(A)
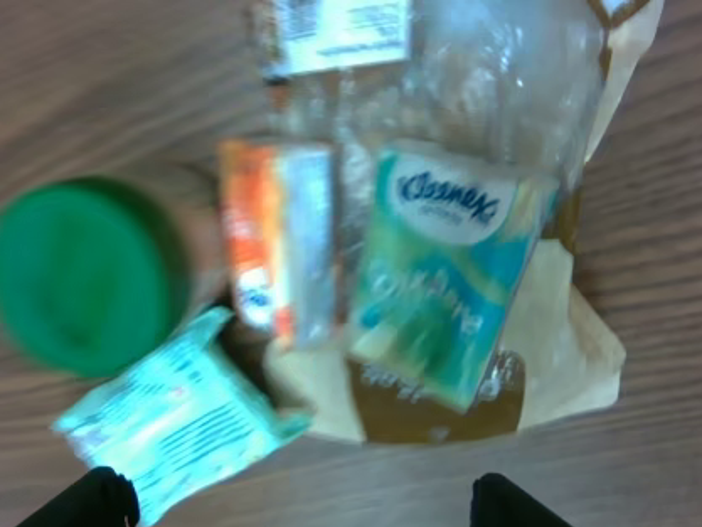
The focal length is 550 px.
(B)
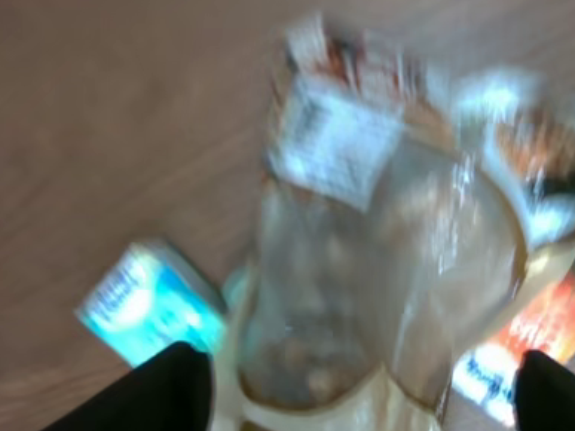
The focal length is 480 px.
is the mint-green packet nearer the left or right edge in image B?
left
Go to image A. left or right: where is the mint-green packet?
left
